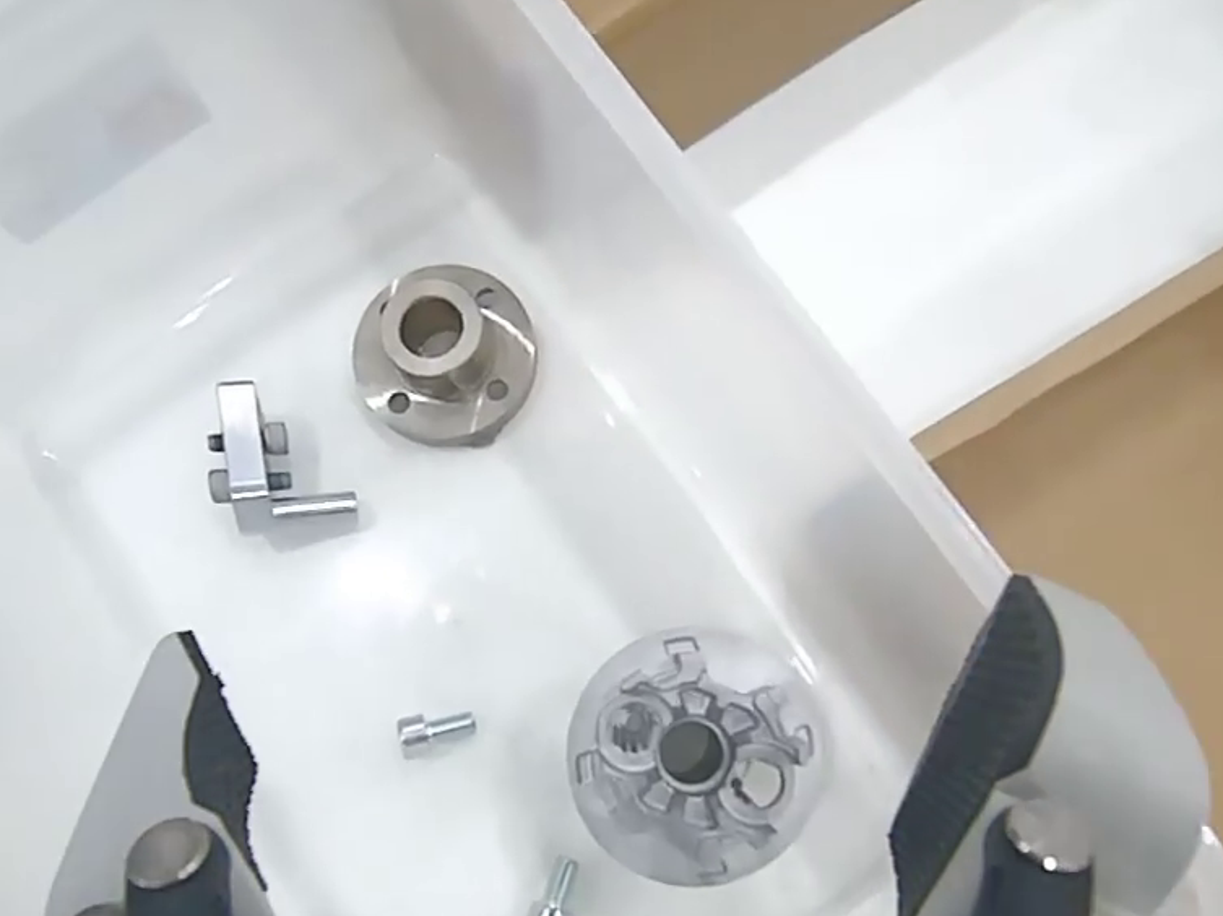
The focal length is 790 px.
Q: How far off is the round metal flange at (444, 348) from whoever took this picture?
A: The round metal flange at (444, 348) sits about 237 millimeters away.
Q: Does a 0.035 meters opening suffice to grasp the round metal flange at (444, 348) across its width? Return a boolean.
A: False
